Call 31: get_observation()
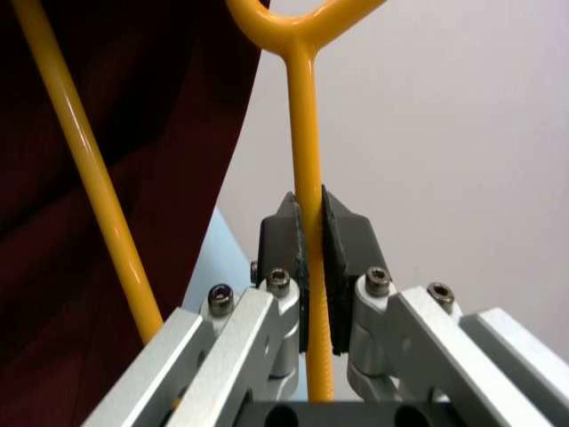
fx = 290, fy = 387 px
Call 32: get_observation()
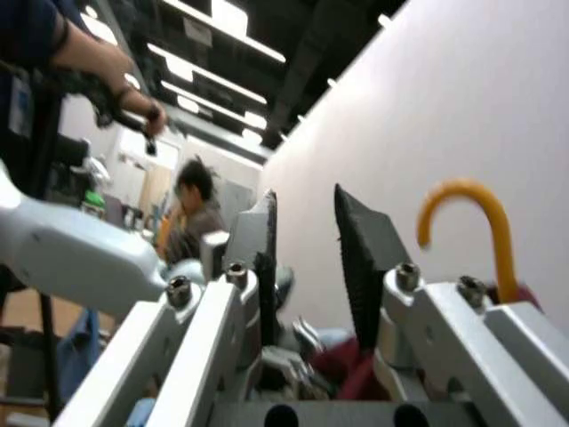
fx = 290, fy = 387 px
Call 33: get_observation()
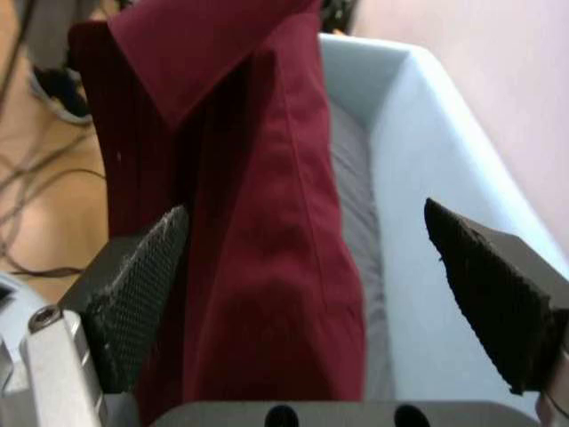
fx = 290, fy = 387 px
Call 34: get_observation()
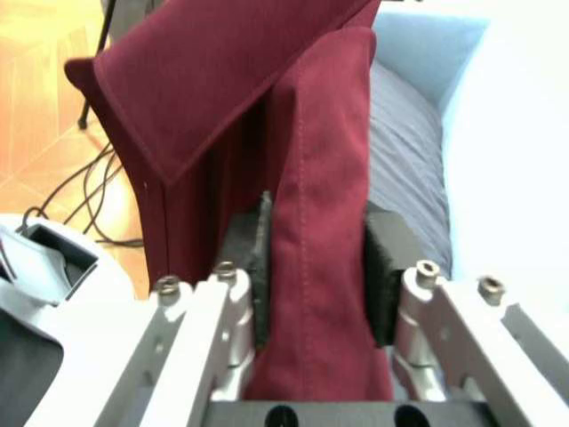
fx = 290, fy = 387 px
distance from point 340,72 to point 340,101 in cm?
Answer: 1.1 centimetres.
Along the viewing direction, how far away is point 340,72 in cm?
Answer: 13.4 centimetres.
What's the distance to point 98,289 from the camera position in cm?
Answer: 70.0 centimetres.
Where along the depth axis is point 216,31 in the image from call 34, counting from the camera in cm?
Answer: 13.1 centimetres.
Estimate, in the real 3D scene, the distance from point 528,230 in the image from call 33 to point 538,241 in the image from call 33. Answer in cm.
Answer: 2.7 centimetres.
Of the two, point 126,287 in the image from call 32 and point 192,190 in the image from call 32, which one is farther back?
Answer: Point 192,190 in the image from call 32.
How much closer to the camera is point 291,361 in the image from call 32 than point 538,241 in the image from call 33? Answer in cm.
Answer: 28.9 centimetres.
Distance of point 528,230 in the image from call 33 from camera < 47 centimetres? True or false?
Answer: False.
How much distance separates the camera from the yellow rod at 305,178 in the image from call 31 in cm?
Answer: 12.7 centimetres.
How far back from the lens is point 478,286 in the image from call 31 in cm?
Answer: 59.5 centimetres.
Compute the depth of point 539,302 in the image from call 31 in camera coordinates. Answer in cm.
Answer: 58.3 centimetres.
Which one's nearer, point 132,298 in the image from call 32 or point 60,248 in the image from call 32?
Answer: Point 60,248 in the image from call 32.
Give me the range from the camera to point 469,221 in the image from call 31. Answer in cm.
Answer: 60.4 centimetres.
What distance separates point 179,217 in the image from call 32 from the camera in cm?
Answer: 168.8 centimetres.
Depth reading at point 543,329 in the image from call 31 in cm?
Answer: 57.8 centimetres.
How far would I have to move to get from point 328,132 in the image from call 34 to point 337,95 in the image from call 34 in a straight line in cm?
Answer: 1.6 centimetres.
